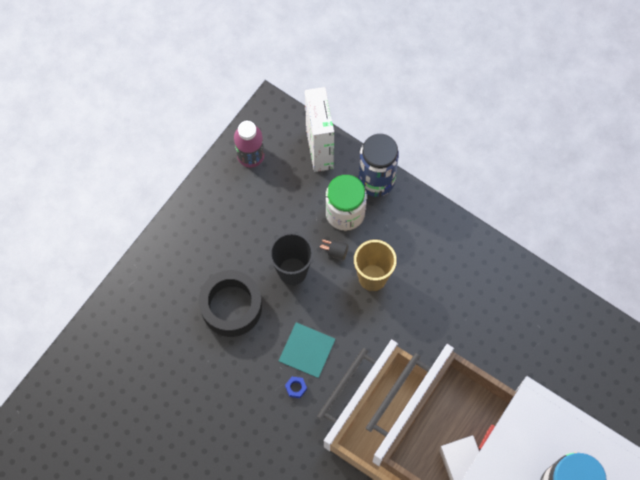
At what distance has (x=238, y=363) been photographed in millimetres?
2063

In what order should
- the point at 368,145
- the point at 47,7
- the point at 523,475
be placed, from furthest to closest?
the point at 47,7, the point at 368,145, the point at 523,475

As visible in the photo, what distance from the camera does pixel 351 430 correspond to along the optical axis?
6.587 ft

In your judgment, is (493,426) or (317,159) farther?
(317,159)

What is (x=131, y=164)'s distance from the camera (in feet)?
9.701

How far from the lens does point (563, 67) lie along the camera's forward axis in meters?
3.042

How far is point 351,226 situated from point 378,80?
99.1 cm

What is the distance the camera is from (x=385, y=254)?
6.746 feet

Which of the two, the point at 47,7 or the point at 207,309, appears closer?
the point at 207,309

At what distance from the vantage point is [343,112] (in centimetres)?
300.2

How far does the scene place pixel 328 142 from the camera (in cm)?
206.5

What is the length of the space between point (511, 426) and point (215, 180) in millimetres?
739

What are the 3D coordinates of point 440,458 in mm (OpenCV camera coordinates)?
(185, 335, 1824)

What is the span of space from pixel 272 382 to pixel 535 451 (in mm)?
506

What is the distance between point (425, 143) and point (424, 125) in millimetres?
49

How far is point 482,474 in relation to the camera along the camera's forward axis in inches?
68.33

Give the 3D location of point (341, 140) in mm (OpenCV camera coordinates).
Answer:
(40, -184, 2200)
